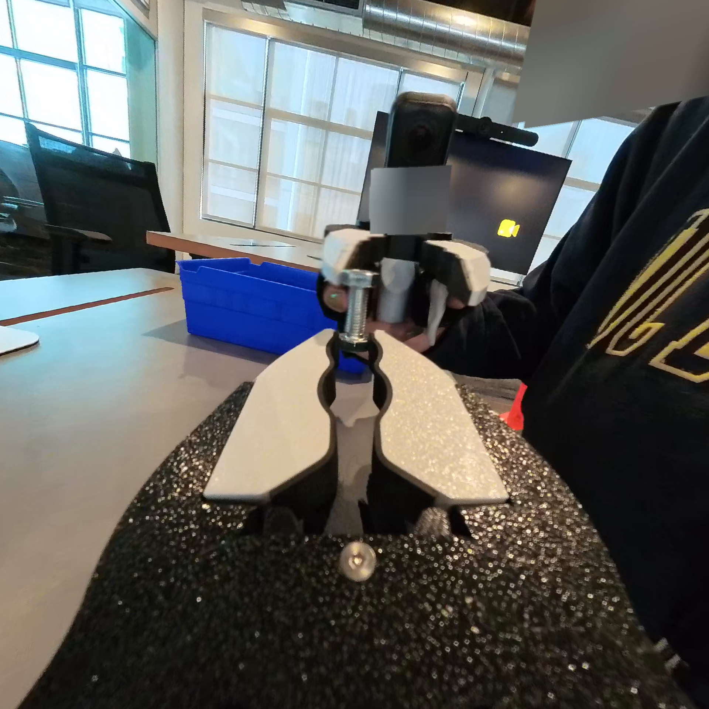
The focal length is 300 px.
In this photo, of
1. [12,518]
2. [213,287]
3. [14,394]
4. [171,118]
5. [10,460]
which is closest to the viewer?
[12,518]

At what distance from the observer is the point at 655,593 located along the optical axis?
130 mm

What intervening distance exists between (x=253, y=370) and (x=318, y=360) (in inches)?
11.48

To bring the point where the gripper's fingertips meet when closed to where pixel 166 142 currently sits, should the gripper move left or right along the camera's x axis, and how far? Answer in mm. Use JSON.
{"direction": "left", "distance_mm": 2192}

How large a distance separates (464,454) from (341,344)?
0.068m

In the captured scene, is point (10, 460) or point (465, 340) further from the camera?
point (465, 340)

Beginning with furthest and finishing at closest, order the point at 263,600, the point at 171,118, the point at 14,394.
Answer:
1. the point at 171,118
2. the point at 14,394
3. the point at 263,600

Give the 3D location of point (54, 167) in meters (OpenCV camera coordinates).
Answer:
(-1.086, -0.675, 1.075)

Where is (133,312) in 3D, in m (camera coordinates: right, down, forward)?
(-0.355, -0.067, 0.478)

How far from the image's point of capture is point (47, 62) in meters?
3.286

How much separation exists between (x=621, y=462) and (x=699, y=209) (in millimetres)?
166

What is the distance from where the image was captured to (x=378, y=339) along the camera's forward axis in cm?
11.9

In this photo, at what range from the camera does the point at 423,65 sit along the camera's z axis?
3.258m

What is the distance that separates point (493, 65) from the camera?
9.297ft

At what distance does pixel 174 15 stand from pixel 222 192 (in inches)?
64.55

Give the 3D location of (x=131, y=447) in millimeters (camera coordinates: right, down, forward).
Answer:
(-164, 68, 219)

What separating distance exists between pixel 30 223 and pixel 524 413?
381.3cm

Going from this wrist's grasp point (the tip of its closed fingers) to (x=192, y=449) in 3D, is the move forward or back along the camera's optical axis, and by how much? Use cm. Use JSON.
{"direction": "back", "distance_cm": 7.1}

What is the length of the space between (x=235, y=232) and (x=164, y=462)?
14.755ft

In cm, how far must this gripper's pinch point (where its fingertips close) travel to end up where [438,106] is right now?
16.7

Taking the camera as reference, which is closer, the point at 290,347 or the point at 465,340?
the point at 465,340

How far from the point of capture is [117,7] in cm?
283.2

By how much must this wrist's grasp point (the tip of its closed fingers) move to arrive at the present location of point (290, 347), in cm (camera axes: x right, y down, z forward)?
(-9.2, -0.1, 28.0)

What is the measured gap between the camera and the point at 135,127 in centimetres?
333.3

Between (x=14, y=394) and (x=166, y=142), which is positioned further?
(x=166, y=142)

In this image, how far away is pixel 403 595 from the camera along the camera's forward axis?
0.046 m

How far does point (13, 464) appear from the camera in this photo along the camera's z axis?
18.7 centimetres
